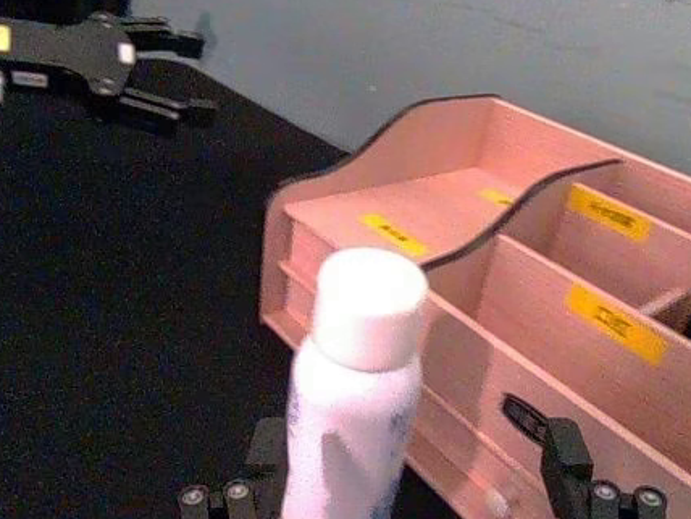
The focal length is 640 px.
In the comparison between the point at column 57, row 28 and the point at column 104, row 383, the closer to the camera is the point at column 104, row 383.
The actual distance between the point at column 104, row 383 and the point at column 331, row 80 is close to 45.5 centimeters.
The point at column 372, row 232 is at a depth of 36.3 centimeters.
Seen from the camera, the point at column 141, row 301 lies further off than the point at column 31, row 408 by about 8.8 centimeters.
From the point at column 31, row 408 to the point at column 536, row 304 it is 26.1 centimeters.
